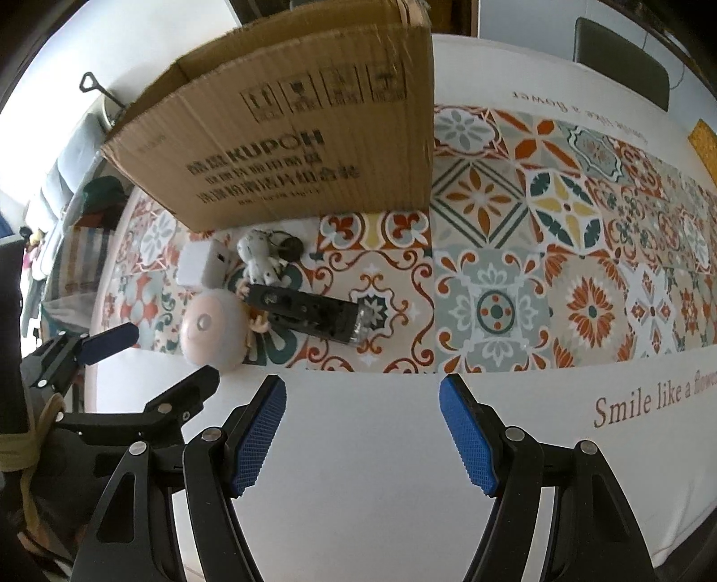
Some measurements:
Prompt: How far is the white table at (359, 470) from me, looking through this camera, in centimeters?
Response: Depth: 16.8 centimeters.

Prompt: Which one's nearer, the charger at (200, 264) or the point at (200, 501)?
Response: The point at (200, 501), by the look of it.

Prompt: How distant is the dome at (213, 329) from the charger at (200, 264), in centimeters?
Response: Approximately 6.5 centimeters.

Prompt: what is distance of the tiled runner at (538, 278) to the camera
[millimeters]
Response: About 182 millimeters from the camera.

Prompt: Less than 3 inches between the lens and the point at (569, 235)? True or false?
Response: false

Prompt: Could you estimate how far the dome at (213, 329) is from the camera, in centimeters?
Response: 17.9 centimeters or so.

